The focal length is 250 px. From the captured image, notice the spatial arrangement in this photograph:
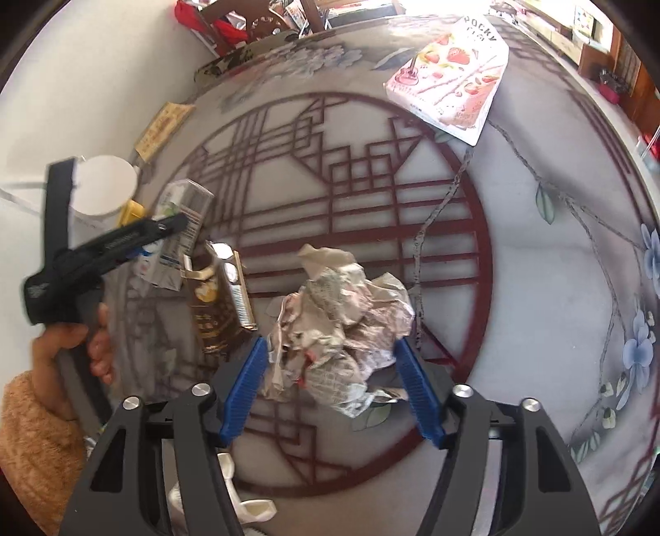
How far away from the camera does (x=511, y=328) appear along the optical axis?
0.408ft

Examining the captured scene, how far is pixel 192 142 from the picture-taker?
320 mm

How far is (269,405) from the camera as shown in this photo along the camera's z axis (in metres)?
0.168

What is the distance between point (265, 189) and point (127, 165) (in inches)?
15.60

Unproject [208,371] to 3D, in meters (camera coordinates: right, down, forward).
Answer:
(-0.108, 0.083, 0.195)

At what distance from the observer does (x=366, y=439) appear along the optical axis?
138mm

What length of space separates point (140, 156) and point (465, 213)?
651mm

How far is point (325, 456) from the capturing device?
14.4 cm

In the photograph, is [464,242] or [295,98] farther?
[295,98]

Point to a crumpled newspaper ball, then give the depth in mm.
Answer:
[342, 326], 121 mm

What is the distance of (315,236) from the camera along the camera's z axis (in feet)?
0.617

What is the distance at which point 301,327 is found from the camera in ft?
0.414

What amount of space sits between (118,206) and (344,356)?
0.461 meters

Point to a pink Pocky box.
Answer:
(450, 74)

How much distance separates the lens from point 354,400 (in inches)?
4.74

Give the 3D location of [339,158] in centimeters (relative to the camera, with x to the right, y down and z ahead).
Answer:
(0.8, -10.2, 20.0)

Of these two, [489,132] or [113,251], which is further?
[489,132]

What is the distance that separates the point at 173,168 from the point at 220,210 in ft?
0.623

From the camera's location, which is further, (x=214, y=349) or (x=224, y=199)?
(x=224, y=199)

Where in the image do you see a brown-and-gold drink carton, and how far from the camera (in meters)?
[221,305], 0.186 meters
